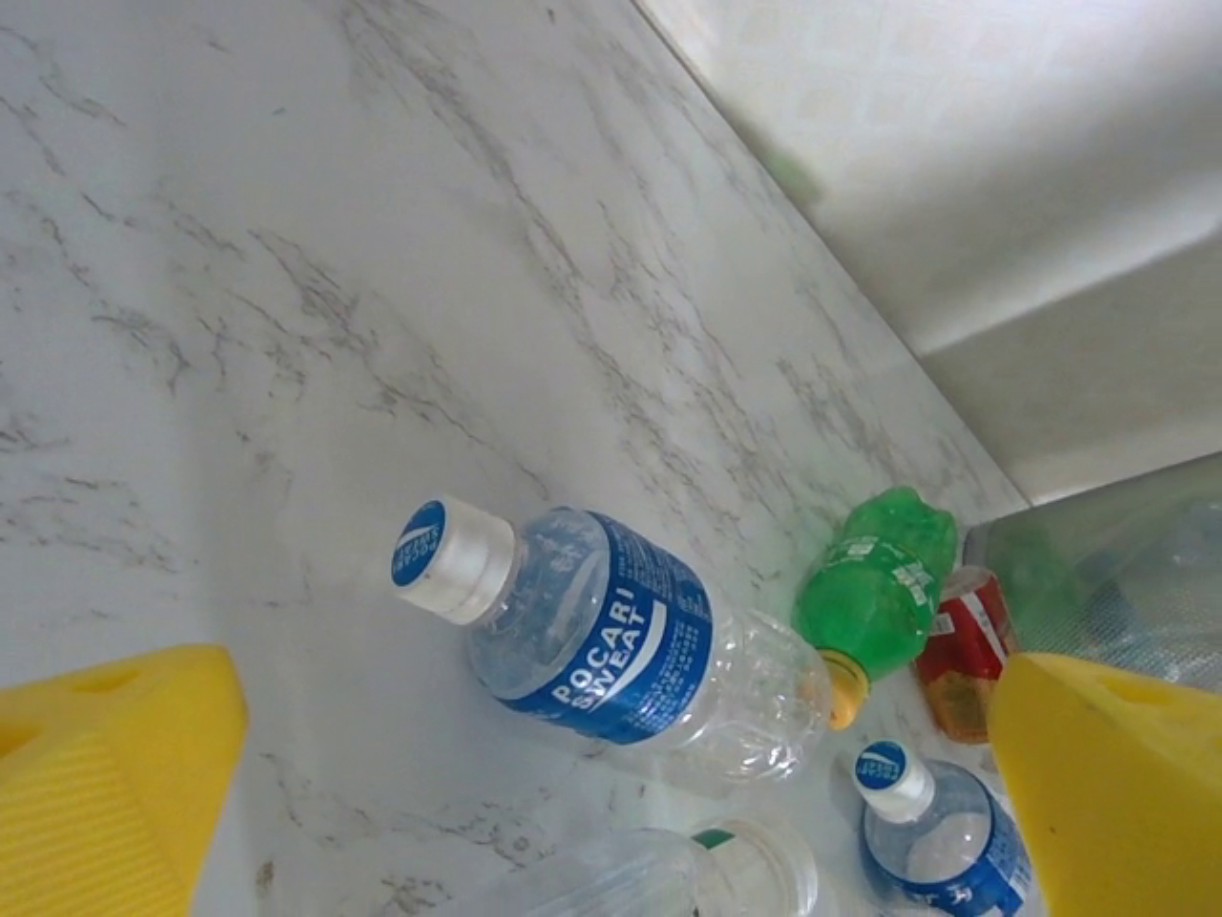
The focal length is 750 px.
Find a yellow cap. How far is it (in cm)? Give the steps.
Pixel: (850, 682)
Edges: (842, 654), (853, 720)
Span in the image = √((853 - 842)² + (720 - 654)²) = 67 px
Physical span ≈ 2.8 cm
Distance = focal length × physical span / span in the image = 750 × 2.8 / 67 = 31.3 cm
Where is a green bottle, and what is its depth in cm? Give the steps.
Pixel: (867, 606)
Edges: (815, 572), (924, 639)
Span in the image = √((924 - 815)² + (639 - 572)²) = 128 px
Physical span ≈ 5.8 cm
Distance = focal length × physical span / span in the image = 750 × 5.8 / 128 = 34.0 cm
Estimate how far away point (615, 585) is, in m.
0.203
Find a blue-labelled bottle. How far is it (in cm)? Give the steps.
Pixel: (600, 639)
Edges: (576, 730), (645, 539)
Span in the image = √((645 - 576)² + (730 - 539)²) = 203 px
Physical span ≈ 5.8 cm
Distance = focal length × physical span / span in the image = 750 × 5.8 / 203 = 21.4 cm
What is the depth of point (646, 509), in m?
0.323
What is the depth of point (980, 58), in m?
0.461
